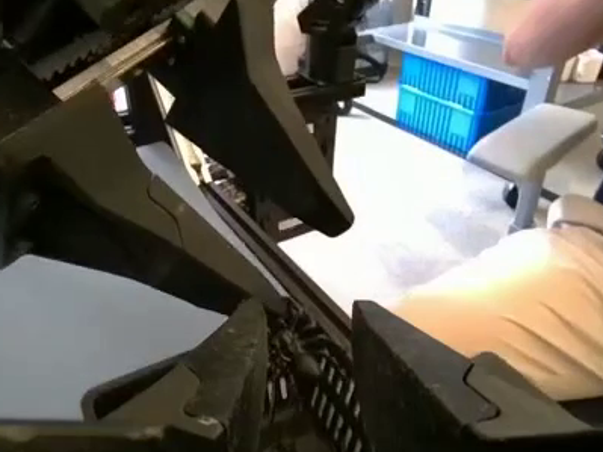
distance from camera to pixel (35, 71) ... 10.7 centimeters.
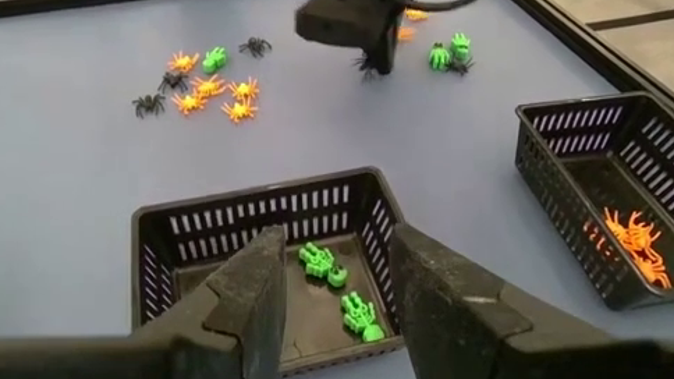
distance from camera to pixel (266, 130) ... 38.3 centimeters.
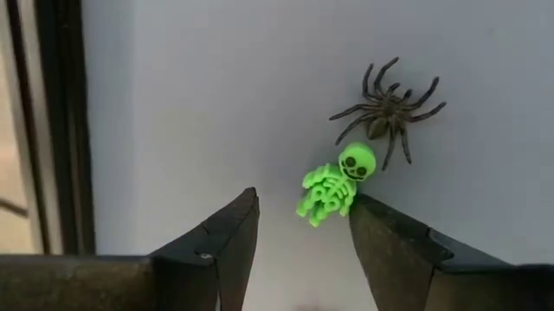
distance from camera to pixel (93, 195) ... 14.2 centimeters.
